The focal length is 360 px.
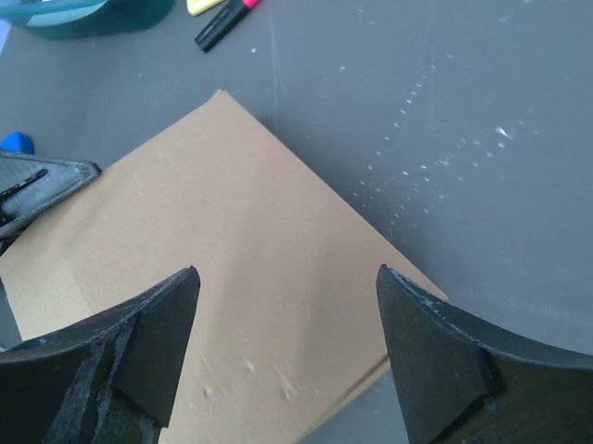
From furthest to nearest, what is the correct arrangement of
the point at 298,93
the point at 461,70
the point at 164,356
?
the point at 298,93, the point at 461,70, the point at 164,356

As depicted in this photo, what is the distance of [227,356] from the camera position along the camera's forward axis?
0.700 feet

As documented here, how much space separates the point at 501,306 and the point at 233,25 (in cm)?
40.2

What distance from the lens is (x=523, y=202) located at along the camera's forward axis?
27.4 centimetres

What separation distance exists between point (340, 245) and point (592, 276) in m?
0.179

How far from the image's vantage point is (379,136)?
12.94 inches

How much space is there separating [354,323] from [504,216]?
159mm

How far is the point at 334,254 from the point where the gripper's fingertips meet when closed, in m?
0.083

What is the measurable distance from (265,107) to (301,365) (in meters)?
0.275

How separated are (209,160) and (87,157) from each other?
0.281m

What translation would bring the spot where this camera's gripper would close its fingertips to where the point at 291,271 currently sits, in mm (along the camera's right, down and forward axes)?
(1, 9, 77)

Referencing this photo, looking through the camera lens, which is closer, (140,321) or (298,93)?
(140,321)

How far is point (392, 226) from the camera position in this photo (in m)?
0.307

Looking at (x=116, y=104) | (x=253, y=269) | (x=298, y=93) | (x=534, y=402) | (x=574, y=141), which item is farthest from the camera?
(x=116, y=104)

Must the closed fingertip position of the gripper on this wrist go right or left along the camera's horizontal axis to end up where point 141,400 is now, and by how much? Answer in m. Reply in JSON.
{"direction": "left", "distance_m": 0.036}

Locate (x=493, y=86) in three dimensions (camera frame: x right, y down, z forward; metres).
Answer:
(0.165, -0.116, 0.301)

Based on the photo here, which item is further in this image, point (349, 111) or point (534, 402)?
point (349, 111)

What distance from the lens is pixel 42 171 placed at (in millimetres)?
276

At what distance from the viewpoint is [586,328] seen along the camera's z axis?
243mm

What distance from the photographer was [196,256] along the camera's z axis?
246 millimetres

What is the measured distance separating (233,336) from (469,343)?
0.166 metres

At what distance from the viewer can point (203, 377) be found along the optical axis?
0.210 meters

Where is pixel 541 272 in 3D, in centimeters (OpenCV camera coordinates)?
(17.7, 3.4, 25.9)

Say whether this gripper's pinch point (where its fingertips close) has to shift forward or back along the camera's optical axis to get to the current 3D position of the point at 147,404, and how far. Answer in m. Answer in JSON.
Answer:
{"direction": "back", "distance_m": 0.053}

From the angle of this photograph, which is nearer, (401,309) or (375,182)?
(401,309)

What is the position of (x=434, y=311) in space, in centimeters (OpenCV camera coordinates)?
(3.7, 2.3, 9.8)

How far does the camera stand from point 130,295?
24.0 centimetres
